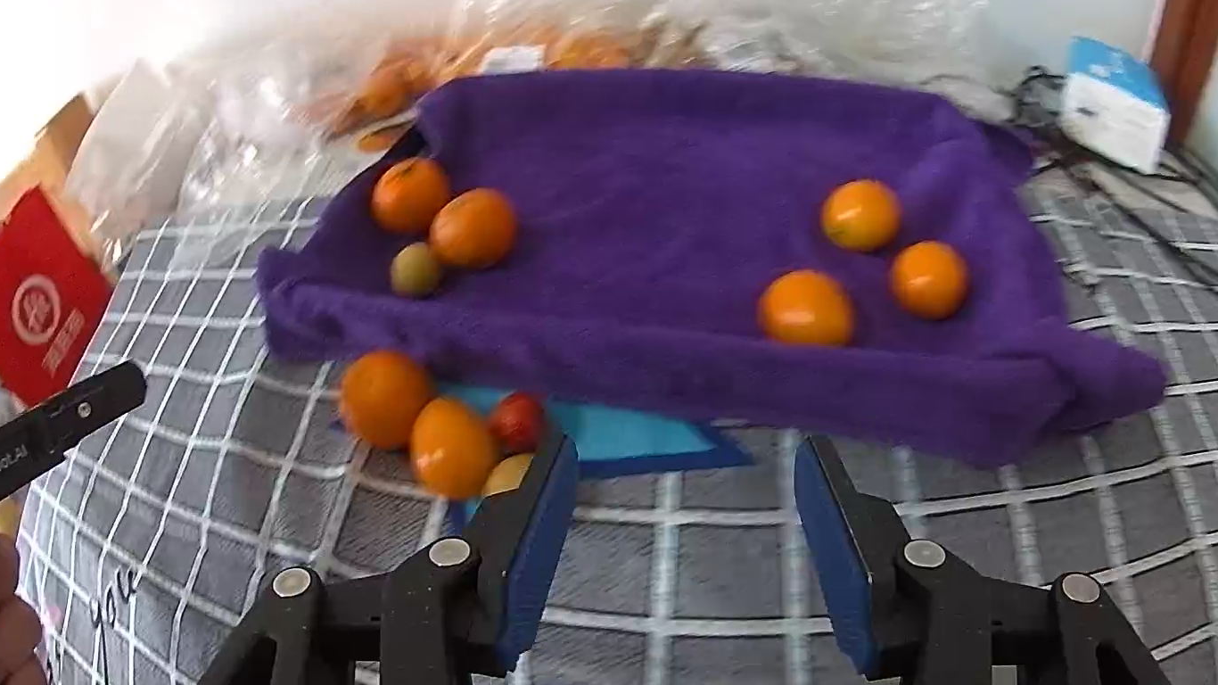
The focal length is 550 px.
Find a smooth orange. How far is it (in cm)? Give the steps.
Position in the image: (807, 306)
Opposite edges: (758, 308), (852, 308)
Apparent size = 852 - 758 = 94 px
True size ≈ 3.6 cm
Distance = focal length * true size / apparent size = 550 * 3.6 / 94 = 21.1 cm
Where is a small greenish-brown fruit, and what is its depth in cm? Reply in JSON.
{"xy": [415, 274], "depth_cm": 23.1}
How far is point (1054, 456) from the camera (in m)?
0.175
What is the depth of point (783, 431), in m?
0.196
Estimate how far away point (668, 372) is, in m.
0.186
